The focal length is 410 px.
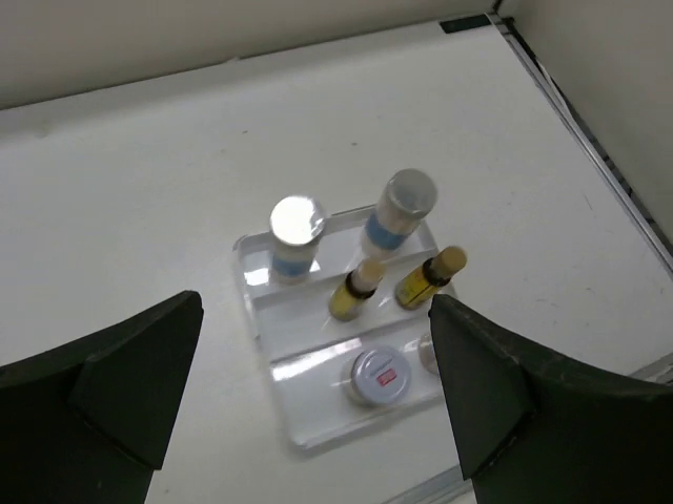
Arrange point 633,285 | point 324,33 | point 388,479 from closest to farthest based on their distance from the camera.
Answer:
point 388,479
point 633,285
point 324,33

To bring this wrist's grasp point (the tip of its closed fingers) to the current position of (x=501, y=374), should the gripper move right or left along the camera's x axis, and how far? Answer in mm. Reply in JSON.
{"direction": "right", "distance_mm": 42}

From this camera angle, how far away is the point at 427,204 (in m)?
0.446

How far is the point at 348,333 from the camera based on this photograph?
54.5 centimetres

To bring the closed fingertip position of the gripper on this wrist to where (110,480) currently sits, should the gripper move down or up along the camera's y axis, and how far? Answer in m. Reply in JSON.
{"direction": "down", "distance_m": 0.033}

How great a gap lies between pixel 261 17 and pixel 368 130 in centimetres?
24.9

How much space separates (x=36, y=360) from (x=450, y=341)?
0.347ft

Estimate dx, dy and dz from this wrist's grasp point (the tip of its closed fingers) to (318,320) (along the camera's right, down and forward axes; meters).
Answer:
(-0.008, 0.069, 0.396)

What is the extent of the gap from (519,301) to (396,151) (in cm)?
29.8

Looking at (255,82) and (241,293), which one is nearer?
(241,293)

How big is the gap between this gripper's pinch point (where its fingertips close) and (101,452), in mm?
80

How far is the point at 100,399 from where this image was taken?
8.7 cm

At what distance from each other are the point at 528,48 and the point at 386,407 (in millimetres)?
770

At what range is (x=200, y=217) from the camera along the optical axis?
0.584 meters

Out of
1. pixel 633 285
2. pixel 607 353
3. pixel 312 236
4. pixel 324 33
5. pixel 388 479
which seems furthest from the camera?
pixel 324 33

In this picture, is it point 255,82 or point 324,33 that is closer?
point 255,82

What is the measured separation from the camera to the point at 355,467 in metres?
0.496

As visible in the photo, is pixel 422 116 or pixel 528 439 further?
pixel 422 116

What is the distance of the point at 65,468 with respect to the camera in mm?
77

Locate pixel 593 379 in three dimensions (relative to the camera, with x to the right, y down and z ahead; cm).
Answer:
(4.6, 2.2, 7.2)

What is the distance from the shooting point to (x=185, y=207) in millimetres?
588

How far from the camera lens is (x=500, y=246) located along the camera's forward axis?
62.8cm

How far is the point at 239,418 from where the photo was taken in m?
0.499

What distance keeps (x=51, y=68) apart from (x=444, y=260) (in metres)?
0.621

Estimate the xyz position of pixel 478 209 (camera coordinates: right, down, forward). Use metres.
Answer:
(0.236, -0.073, 0.647)

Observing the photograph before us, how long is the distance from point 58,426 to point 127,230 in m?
0.545

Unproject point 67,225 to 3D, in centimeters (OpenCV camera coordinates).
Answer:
(-35.5, -4.2, 55.8)
